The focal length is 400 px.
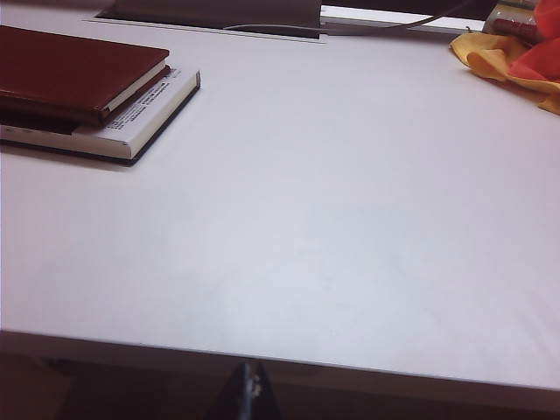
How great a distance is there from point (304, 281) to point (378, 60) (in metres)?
0.444

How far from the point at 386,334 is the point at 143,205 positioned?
0.200 meters

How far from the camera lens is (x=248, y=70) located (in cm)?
53.0

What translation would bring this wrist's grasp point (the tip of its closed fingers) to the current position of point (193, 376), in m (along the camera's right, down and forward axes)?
(-0.044, 0.060, 0.135)

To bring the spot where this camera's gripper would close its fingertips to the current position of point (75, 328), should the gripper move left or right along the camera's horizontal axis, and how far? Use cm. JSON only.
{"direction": "left", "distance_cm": 10.8}

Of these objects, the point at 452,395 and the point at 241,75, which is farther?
the point at 241,75

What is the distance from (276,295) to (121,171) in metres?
0.183

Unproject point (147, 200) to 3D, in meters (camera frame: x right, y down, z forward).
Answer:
(-0.108, -0.006, 0.312)

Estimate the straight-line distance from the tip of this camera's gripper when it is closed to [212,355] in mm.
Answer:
136

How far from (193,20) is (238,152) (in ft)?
1.360

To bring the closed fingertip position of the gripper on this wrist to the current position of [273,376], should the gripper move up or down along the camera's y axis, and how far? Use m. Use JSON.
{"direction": "down", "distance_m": 0.057}

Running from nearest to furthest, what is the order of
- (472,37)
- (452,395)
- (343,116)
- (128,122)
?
(452,395) < (128,122) < (343,116) < (472,37)

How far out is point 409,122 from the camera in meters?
0.449

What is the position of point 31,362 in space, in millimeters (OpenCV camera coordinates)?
(-154, 93, 242)

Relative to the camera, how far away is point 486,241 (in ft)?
1.001

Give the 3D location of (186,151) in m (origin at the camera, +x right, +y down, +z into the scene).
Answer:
(-0.091, -0.053, 0.370)

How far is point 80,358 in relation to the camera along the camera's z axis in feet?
0.747

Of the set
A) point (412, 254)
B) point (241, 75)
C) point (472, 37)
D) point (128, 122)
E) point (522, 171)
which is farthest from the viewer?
point (472, 37)

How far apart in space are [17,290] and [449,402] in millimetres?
261

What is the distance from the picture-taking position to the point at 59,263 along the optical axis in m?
0.259

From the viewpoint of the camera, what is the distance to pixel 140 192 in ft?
1.050

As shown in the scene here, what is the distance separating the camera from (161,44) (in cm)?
58.0

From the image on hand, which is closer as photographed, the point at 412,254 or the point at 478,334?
the point at 478,334

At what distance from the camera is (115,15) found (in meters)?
0.672

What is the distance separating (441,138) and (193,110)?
0.267 meters

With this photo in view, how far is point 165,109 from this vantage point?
1.288ft

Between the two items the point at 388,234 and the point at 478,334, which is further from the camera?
the point at 388,234
